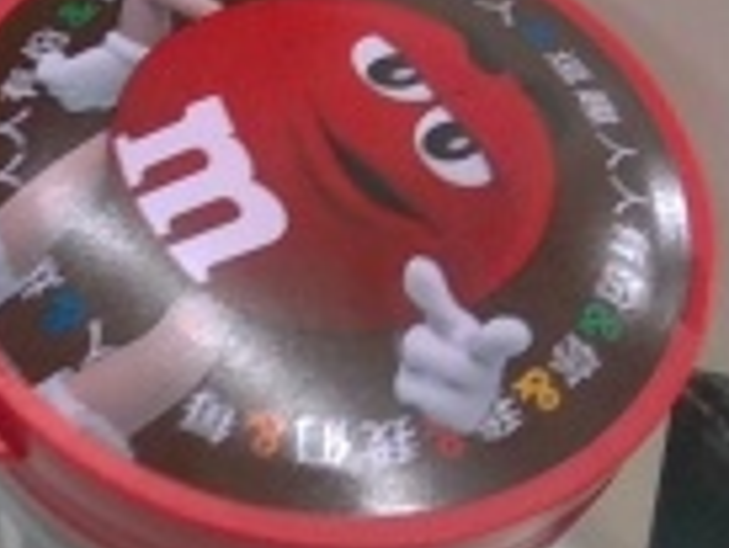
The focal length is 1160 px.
**Question:** Along the viewing direction, how far away is the spot at pixel (50,258)? Tell me briefly.
**Answer:** Somewhere near 84 mm.

**Question:** Compute the depth of the spot at pixel (125,289) in camera coordinates. Answer in a sentence.
**Answer:** That's 83 mm.

**Question:** Find the depth of the red-lidded candy tub located at (305,327). Tell me briefly.
**Answer:** Looks like 84 mm.

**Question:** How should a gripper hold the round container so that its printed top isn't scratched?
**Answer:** Grip it gently by its sides.

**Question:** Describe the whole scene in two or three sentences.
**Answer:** A round container with a red rim fills most of the view, and its shiny brown top shows a red candy character with a white letter m and white gloves. White characters and small colourful symbols are printed around the character. The background is pale, with something dark at the lower right.

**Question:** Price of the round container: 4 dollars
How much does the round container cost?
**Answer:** The round container costs 4 dollars.

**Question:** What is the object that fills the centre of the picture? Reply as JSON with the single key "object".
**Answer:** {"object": "round candy tub"}

